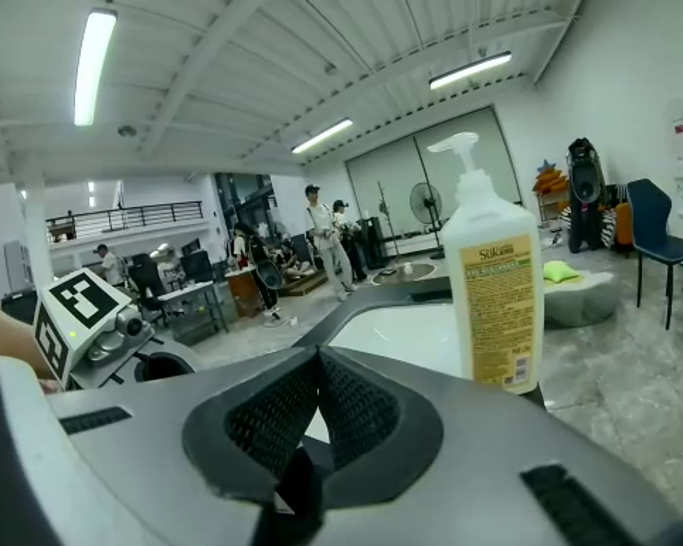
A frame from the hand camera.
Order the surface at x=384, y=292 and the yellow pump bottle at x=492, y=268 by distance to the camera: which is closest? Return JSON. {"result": "yellow pump bottle at x=492, y=268"}
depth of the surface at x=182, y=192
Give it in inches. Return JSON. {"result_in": 145.9}
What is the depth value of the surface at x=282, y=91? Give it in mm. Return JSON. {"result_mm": 2143}
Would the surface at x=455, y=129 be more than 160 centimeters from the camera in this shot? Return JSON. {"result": true}
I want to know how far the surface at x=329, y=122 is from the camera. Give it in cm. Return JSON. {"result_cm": 338.7}
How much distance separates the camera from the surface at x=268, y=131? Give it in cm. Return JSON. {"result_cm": 304.8}
